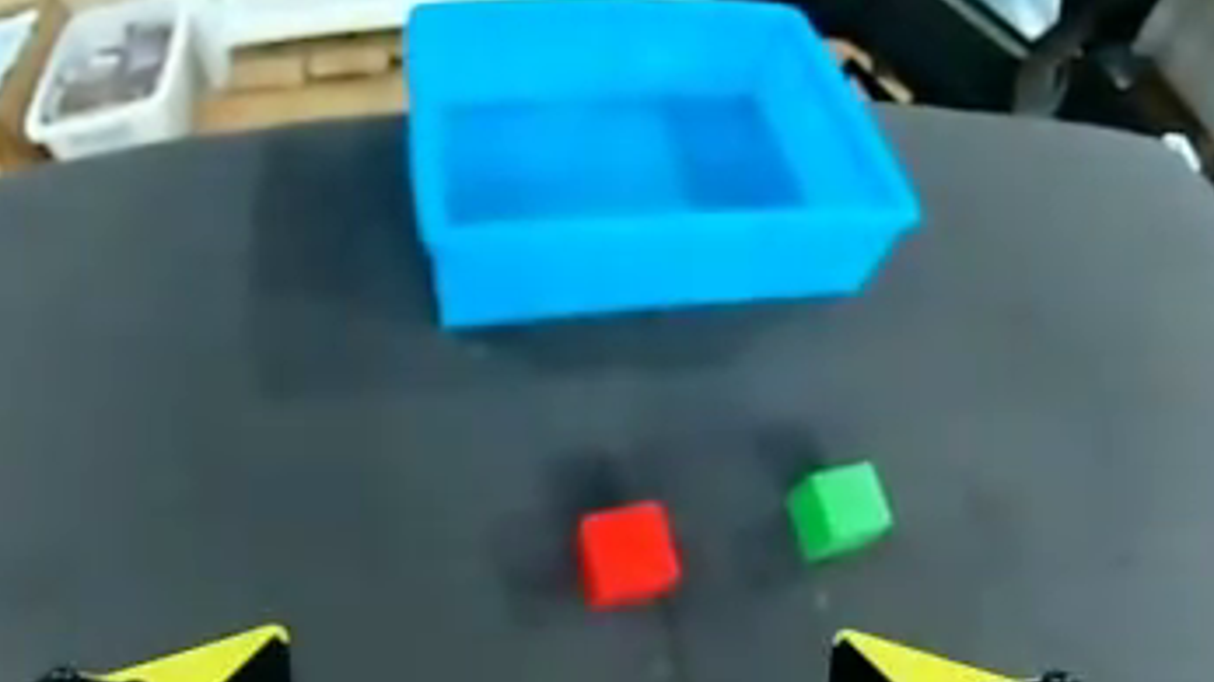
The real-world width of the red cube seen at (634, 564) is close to 35 mm.
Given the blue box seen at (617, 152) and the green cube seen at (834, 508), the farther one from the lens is the blue box.
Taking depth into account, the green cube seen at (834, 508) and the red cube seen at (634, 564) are 88 mm apart.
